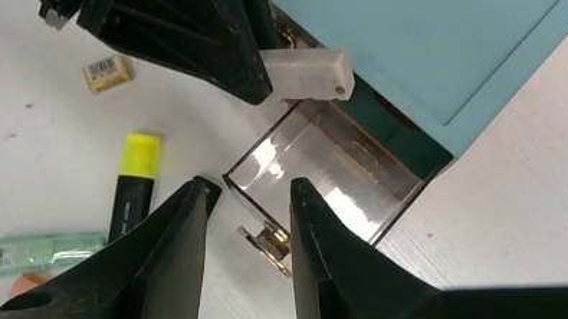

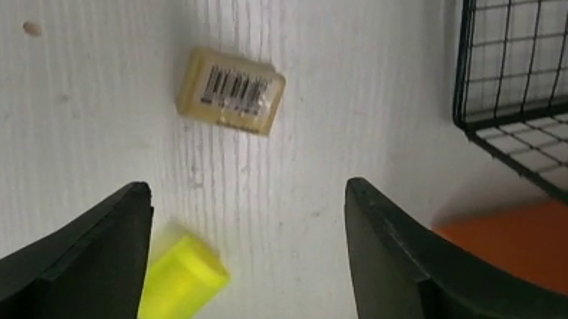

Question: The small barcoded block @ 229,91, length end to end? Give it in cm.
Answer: About 3.4 cm, I think.

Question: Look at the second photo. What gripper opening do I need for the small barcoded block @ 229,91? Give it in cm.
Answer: Maybe 2.4 cm.

